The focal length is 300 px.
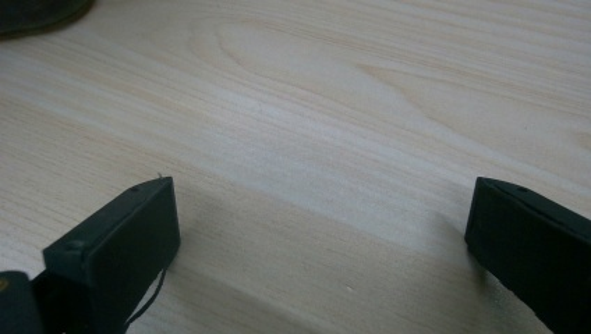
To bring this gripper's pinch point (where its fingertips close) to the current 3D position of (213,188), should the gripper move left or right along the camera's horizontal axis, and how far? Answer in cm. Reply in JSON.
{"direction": "left", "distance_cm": 3.8}

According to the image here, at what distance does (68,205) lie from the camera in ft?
0.349

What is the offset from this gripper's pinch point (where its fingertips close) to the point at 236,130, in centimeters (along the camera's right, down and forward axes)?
(-3.2, -2.1, 0.8)

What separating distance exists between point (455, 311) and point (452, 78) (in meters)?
0.094

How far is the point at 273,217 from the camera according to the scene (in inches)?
4.08

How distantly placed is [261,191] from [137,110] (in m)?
0.064

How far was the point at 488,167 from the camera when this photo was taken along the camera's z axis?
11.2 cm

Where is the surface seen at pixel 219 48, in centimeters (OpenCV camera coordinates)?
(-3.5, -5.5, 14.1)

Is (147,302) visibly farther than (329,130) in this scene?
No

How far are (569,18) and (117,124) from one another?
0.216 meters

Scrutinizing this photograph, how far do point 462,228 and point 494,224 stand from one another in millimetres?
25

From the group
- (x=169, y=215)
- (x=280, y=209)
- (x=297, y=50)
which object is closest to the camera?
(x=169, y=215)

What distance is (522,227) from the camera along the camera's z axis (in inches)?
2.74

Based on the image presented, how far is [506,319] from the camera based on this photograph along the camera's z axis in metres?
0.089

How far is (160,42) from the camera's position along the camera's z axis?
0.143 m

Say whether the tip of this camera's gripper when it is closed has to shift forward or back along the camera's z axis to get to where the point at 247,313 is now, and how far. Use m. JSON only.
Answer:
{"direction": "back", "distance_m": 0.022}

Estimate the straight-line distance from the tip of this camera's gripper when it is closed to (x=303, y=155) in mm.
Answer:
13

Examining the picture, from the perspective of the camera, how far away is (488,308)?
0.090 m

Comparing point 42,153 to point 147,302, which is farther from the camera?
point 42,153

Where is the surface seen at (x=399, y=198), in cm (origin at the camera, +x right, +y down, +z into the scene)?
(3.7, 1.1, 10.7)

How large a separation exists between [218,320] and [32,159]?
9.5 cm

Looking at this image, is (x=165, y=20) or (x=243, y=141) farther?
(x=165, y=20)

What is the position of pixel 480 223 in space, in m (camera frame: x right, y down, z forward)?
(0.050, 0.015, 0.082)

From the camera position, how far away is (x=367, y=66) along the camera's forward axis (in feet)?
0.444

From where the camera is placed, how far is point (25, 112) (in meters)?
0.125

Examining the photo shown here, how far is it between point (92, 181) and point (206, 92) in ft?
0.182

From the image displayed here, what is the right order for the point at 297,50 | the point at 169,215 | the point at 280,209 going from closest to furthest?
the point at 169,215 → the point at 280,209 → the point at 297,50
